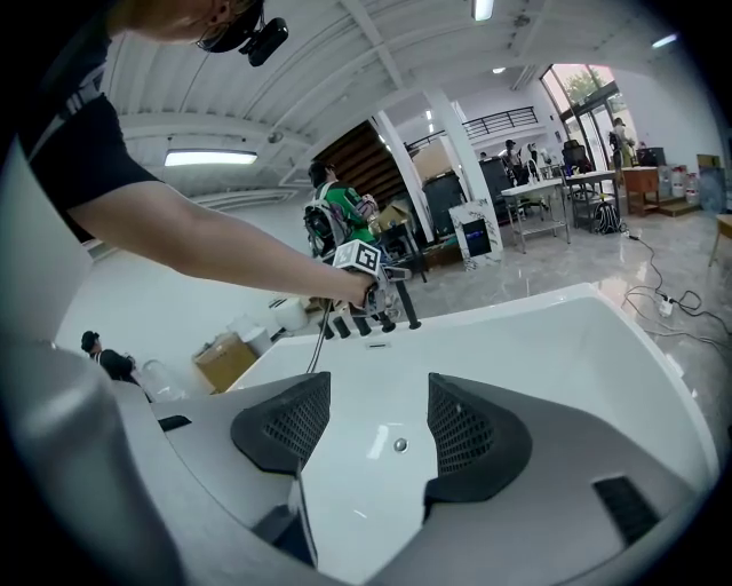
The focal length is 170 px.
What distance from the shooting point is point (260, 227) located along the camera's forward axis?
3.149 metres

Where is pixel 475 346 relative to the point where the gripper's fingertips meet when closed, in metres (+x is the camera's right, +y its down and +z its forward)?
(0.294, 0.097, 0.335)

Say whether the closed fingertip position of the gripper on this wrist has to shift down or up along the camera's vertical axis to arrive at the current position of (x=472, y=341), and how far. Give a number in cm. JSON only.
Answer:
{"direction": "down", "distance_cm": 8.6}

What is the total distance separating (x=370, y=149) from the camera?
2877 millimetres

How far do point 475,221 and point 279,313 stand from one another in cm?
327.0

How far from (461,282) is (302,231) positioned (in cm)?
390.5

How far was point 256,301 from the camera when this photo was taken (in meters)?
2.851

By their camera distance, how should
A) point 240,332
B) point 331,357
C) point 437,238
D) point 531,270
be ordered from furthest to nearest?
1. point 437,238
2. point 240,332
3. point 531,270
4. point 331,357

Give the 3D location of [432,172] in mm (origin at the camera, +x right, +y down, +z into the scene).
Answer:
(1302, -2687, 3285)

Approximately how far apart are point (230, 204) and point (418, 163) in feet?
13.275

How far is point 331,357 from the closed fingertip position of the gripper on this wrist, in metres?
0.689

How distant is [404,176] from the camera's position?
253.1 cm

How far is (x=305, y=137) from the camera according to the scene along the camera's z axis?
7.267ft

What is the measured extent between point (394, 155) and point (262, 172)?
2.456 meters

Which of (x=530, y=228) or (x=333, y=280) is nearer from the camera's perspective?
(x=333, y=280)

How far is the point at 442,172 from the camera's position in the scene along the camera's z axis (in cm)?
311.5

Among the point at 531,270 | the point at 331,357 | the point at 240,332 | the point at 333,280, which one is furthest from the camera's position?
the point at 240,332

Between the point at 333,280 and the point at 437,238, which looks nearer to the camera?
the point at 333,280

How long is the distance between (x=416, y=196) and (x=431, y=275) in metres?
1.328

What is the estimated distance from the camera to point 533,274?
1397 mm

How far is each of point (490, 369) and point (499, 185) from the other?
115.26 inches

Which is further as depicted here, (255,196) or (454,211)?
(255,196)

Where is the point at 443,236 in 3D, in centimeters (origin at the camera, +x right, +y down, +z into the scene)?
(112.3, -92.8, 264.0)

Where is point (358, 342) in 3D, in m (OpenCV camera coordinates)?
(-0.062, 0.197, 0.673)

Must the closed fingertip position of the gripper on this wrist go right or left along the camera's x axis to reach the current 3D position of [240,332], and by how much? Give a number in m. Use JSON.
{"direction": "left", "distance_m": 2.029}

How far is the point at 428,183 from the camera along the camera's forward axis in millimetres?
2369

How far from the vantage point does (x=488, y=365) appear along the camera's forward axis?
0.387 meters
